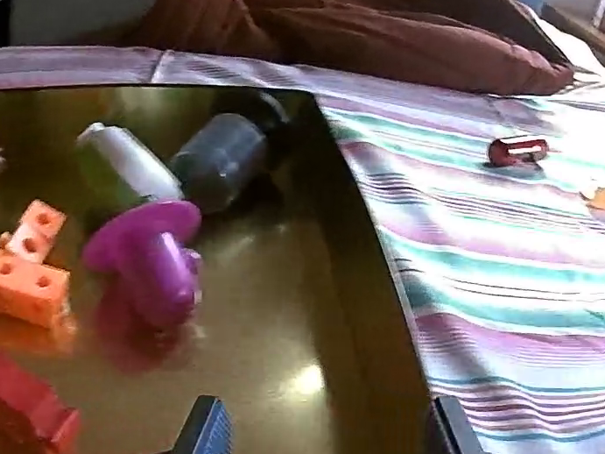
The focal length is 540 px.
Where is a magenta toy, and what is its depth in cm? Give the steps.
Pixel: (141, 244)
Opposite edges: (119, 215), (198, 291)
Size in the image = sqrt((198 - 119)^2 + (291 - 215)^2) = 110 px
Physical size: about 4.8 cm
Distance = focal length * physical size / size in the image = 540 * 4.8 / 110 = 23.6 cm
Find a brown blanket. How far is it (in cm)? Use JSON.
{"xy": [423, 18], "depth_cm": 57.8}
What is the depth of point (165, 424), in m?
0.203
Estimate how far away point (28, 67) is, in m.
0.444
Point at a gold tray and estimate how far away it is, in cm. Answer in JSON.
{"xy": [301, 335], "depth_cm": 25.2}
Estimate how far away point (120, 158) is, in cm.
25.1
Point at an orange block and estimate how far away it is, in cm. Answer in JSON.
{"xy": [14, 287], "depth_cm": 20.8}
